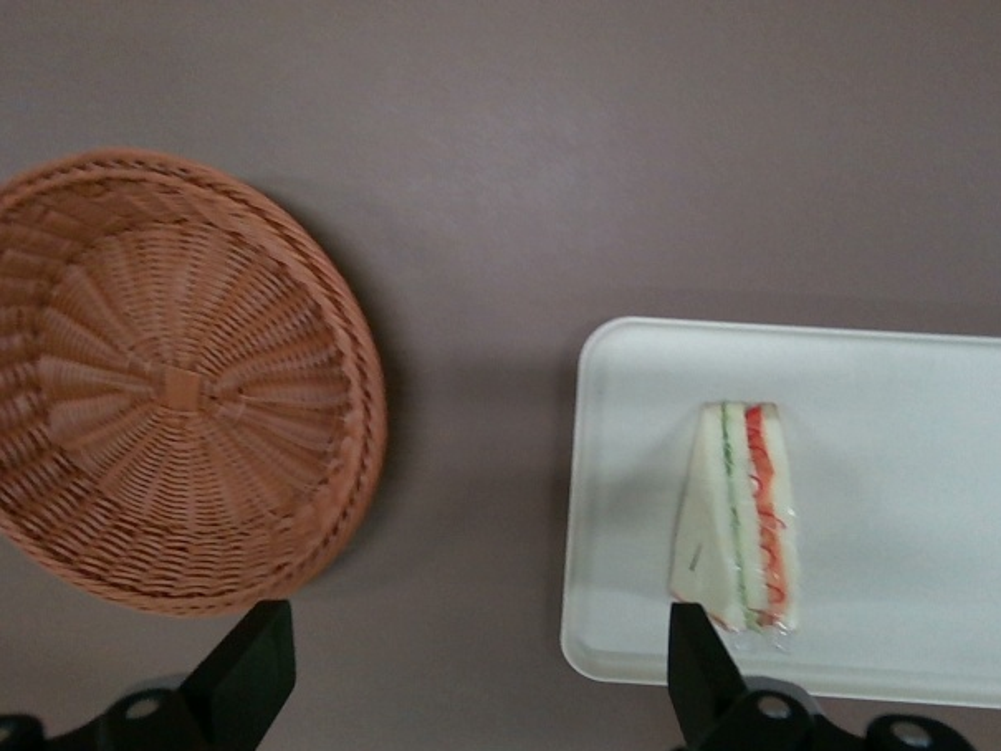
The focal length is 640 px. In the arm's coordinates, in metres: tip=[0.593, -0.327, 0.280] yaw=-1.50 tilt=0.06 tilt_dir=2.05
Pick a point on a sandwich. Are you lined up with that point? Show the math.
Sandwich: at (740, 523)
Spot straight below the gripper: (536, 405)
Error right in the image ≈ 0.121 m
Error up in the image ≈ -0.058 m
Image right, in the arm's axes = (cos(yaw), sin(yaw)) = (cos(-1.50), sin(-1.50)) = (0.071, -0.997)
Image up, in the arm's axes = (-sin(yaw), cos(yaw)) = (0.997, 0.071)
Move = error right × image right + error up × image up = 0.121 × (0.071, -0.997) + (-0.058) × (0.997, 0.071) = (-0.049, -0.125) m
Target = tip + move = (0.593, -0.327) + (-0.049, -0.125) = (0.544, -0.452) m
Distance to move = √((-0.049)² + (-0.125)²) = 0.134 m
Lined up (within 0.02 m)? 0.134 ≥ 0.02, so no
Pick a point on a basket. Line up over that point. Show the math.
Basket: at (172, 381)
Spot straight below the gripper: (536, 405)
Error right in the image ≈ -0.244 m
Error up in the image ≈ 0.019 m
Image right, in the arm's axes = (cos(yaw), sin(yaw)) = (cos(-1.50), sin(-1.50)) = (0.071, -0.997)
Image up, in the arm's axes = (-sin(yaw), cos(yaw)) = (0.997, 0.071)
Move = error right × image right + error up × image up = -0.244 × (0.071, -0.997) + 0.019 × (0.997, 0.071) = (0.002, 0.245) m
Target = tip + move = (0.593, -0.327) + (0.002, 0.245) = (0.595, -0.082) m
Distance to move = √(0.002² + 0.245²) = 0.245 m
Lined up already (within 0.02 m)? 0.245 ≥ 0.02, so no
